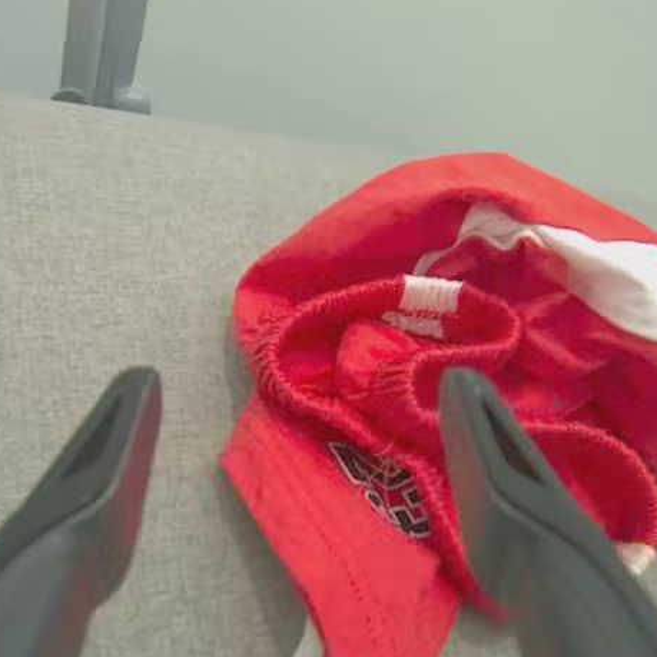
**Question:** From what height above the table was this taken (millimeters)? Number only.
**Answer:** 173

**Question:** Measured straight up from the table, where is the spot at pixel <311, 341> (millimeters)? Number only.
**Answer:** 34

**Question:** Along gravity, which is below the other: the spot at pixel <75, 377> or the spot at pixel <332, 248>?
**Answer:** spot at pixel <75, 377>

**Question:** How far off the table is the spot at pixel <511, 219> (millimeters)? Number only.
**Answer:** 87

